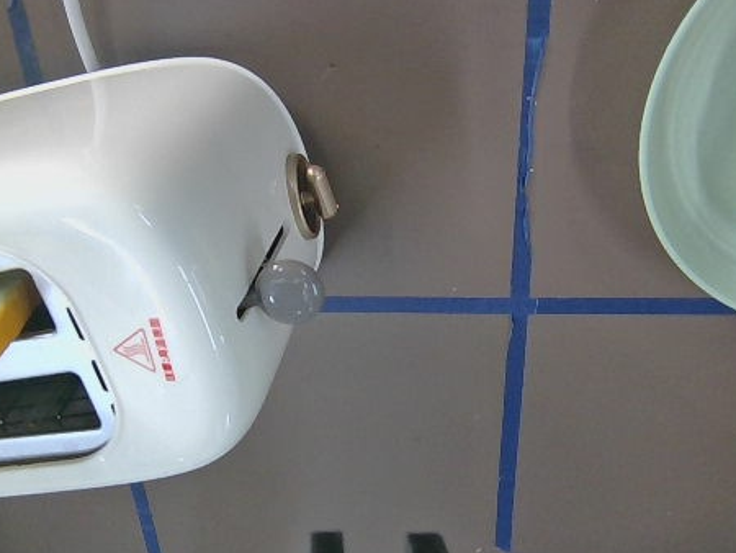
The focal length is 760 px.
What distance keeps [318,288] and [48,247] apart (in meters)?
0.089

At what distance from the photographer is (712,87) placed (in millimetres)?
341

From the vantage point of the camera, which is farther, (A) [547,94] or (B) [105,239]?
(A) [547,94]

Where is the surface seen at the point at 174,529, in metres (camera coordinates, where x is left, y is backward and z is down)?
(0.136, -0.517, 0.177)

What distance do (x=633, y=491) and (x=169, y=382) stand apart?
12.65 inches

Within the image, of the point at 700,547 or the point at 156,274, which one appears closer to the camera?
the point at 156,274

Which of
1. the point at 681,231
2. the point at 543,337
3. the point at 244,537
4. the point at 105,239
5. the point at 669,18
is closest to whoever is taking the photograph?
the point at 105,239

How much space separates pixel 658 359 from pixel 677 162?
0.378 feet

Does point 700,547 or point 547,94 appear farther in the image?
point 700,547

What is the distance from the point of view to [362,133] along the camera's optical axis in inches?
14.67

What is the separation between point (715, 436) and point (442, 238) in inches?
7.71

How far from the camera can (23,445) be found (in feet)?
0.915

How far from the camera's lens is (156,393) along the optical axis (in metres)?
0.254

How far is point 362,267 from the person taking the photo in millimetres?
407

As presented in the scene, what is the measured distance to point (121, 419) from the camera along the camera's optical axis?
26.3 cm

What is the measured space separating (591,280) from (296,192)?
0.166 metres

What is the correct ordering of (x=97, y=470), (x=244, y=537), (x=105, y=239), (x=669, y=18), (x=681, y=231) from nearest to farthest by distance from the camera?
1. (x=105, y=239)
2. (x=97, y=470)
3. (x=669, y=18)
4. (x=681, y=231)
5. (x=244, y=537)

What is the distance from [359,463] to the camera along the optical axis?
1.547 ft

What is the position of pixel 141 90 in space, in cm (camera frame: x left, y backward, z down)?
(9.6, -31.7, -7.9)

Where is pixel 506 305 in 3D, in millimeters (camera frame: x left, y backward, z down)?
(-74, -409, 15)

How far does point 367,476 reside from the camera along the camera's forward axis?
476 millimetres

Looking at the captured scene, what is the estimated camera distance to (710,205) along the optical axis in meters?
0.364

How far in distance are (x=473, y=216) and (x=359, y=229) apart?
5.9 cm
